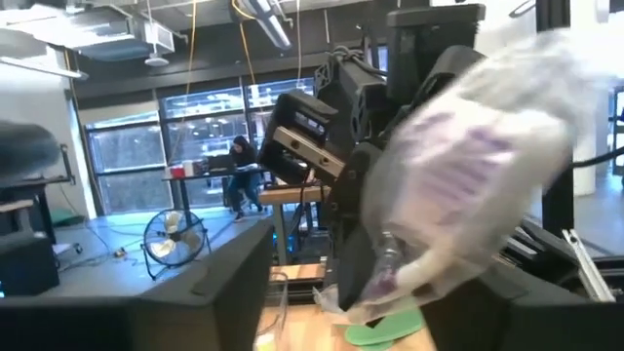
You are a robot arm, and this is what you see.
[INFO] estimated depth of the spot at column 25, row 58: 398 cm.
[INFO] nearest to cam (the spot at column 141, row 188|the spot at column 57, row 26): The spot at column 57, row 26.
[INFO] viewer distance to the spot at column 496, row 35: 384 cm.
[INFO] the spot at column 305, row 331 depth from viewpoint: 52 cm.
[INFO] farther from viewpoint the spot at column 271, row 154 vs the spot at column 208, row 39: The spot at column 208, row 39.
